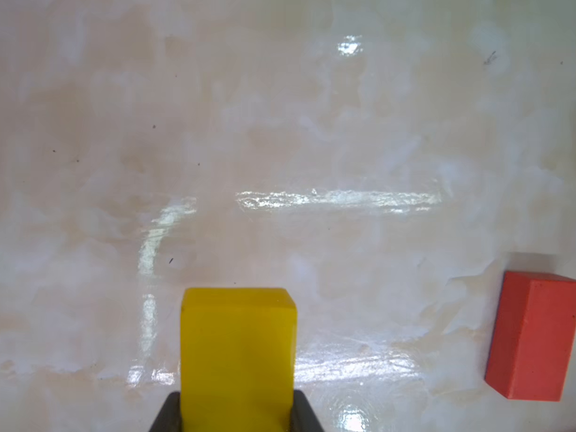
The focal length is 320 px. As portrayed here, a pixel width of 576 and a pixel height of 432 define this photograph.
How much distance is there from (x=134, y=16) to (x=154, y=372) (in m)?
0.162

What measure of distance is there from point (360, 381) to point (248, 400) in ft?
0.377

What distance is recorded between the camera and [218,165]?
15.0 centimetres

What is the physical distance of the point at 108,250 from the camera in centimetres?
14.1

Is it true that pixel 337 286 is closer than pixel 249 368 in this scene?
No

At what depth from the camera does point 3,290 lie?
0.132 meters

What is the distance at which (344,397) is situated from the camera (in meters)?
0.176

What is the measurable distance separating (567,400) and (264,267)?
19.0 centimetres

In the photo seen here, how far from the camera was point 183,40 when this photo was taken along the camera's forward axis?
14.2cm

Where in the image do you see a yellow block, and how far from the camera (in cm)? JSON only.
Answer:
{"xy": [236, 342], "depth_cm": 7.9}

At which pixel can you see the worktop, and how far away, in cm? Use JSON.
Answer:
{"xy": [336, 197], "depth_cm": 16.4}

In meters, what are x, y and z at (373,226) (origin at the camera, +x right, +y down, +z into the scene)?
(0.042, 0.005, 0.170)

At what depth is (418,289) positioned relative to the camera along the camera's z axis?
17.9 cm

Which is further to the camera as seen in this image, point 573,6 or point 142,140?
point 573,6

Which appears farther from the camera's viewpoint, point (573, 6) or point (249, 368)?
point (573, 6)

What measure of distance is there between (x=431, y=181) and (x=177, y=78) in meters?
0.134

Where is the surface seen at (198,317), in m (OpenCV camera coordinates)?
(-0.023, 0.024, 0.077)

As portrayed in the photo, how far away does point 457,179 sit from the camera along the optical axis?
17.7cm

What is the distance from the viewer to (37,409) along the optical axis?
5.48 inches
